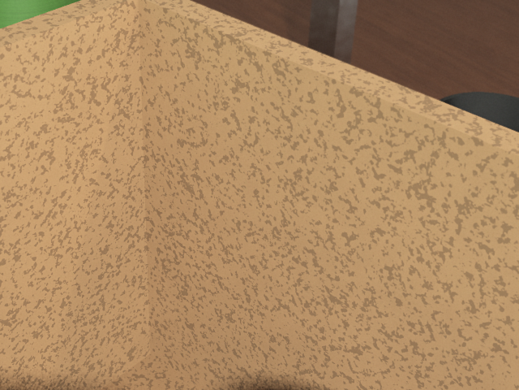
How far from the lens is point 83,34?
36.4 centimetres

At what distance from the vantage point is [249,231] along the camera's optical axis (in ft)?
1.305

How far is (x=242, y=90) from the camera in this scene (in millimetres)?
361

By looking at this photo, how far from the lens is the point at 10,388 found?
422mm

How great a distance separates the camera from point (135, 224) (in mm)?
445

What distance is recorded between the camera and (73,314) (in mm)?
435

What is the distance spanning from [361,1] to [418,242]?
240.4cm

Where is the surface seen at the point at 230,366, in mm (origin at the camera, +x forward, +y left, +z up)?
(455, 15, -89)

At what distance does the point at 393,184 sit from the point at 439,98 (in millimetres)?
1893

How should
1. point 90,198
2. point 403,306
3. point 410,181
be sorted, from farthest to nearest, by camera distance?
point 90,198 > point 403,306 > point 410,181

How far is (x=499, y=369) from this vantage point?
0.333m

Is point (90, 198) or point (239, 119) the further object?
point (90, 198)

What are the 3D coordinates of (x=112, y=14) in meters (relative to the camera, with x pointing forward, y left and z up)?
(0.373, 0.063, 0.077)

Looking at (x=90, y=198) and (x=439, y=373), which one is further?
(x=90, y=198)

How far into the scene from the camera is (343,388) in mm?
401

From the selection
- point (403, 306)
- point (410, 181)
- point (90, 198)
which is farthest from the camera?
point (90, 198)

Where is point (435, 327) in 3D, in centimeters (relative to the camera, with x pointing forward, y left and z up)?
(34.6, -6.9, -5.2)

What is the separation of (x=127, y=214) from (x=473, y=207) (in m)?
0.190

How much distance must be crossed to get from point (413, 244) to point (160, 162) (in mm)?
141

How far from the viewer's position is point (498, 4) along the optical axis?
2676 mm

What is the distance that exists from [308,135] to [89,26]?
0.103 metres

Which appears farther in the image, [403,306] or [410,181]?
[403,306]

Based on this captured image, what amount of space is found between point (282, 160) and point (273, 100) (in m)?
0.027
